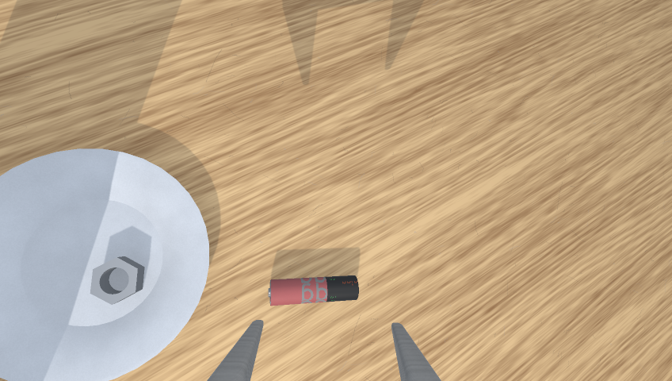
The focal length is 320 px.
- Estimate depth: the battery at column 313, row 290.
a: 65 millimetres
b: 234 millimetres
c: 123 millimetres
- b: 234 millimetres
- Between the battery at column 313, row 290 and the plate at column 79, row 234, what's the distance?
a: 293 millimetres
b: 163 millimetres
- b: 163 millimetres
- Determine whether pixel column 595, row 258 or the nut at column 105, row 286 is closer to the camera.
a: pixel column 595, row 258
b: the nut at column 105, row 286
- b: the nut at column 105, row 286
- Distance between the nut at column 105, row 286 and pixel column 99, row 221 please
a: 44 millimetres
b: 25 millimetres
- a: 44 millimetres
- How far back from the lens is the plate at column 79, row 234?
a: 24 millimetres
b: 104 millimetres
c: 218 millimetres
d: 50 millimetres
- c: 218 millimetres
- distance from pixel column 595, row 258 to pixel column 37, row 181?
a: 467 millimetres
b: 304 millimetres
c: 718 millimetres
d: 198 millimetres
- a: 467 millimetres
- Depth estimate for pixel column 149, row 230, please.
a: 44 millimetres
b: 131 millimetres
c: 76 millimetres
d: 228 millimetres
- d: 228 millimetres
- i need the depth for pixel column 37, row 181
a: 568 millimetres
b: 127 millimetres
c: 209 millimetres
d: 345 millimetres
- c: 209 millimetres
